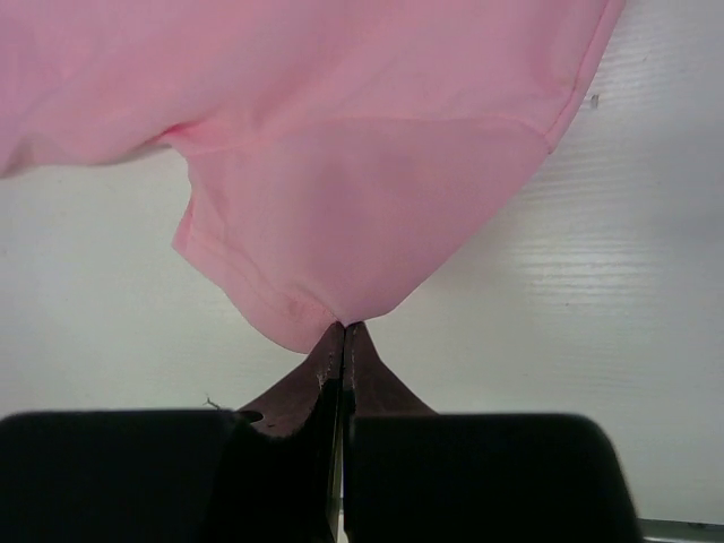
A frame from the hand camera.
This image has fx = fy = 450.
From the camera's viewpoint, is the surface at [395, 234] closer in than the surface at [60, 327]? (Y/N) Answer: Y
If I drew a straight line from the surface at [454, 363] to the surface at [55, 361], how long would it be (millimetres)? Roughly is fine. Just the number. Answer: 287
Check if the surface at [449, 361] is closer to camera than the surface at [55, 361]. (Y/N) Answer: Y
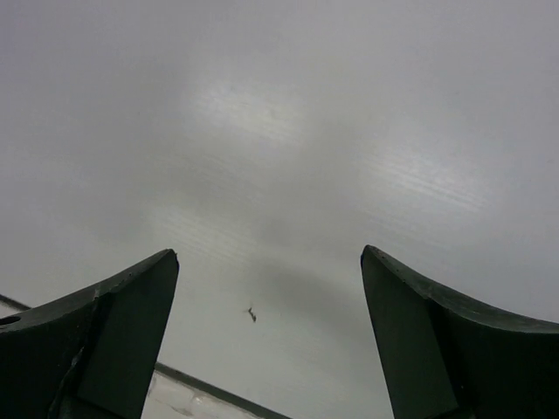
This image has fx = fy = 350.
If I drew a straight line from the surface at [210, 196] to the surface at [525, 256], how long would it be (millimetres)? Roughly is fine. Just the number. Answer: 237
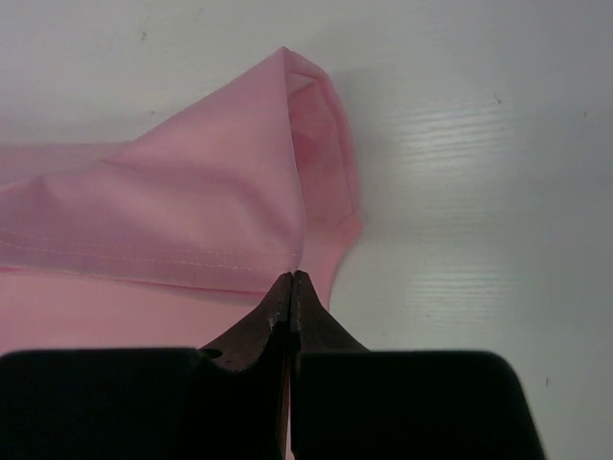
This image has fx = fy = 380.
If I drew a straight line from the surface at [420, 102] to the surface at [252, 315], how long would it be (millimetres)? Roughly is fine. Just the number. Answer: 189
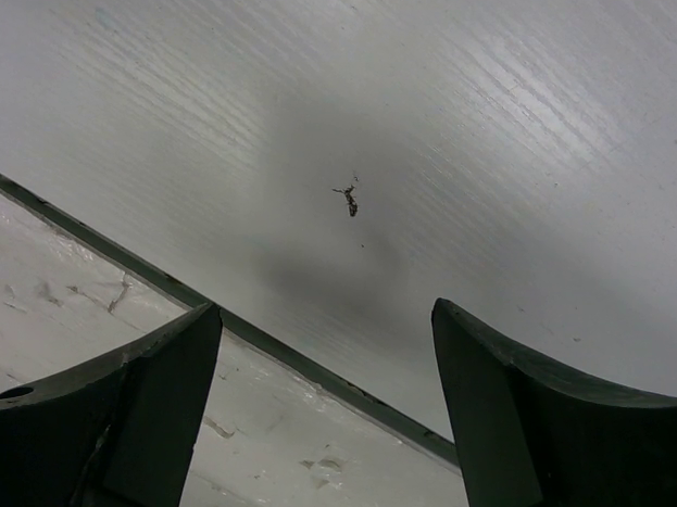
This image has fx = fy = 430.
If I drew a straight line from the surface at [617, 327] to the surface at [447, 189], how long would it be (millimetres)? Roughly is fine. Just the number. Answer: 97
